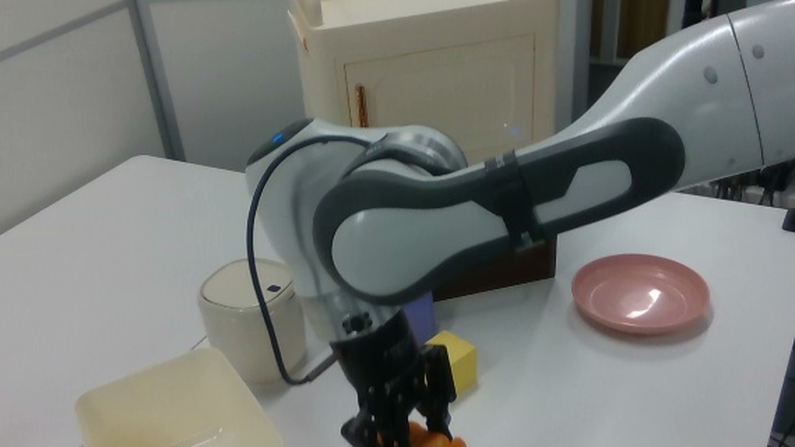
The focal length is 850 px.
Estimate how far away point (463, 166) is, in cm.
69.0
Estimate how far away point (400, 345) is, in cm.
75.1
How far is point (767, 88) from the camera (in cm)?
55.2
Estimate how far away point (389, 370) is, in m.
0.749
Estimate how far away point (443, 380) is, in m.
0.828
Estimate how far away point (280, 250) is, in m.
0.712
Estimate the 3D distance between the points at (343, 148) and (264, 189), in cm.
7.1
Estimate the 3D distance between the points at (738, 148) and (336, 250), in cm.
28.1
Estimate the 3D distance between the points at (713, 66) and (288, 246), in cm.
34.6
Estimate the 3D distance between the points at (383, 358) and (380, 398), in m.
0.047
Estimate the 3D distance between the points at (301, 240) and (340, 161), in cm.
7.2
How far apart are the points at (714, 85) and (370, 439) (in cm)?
40.8
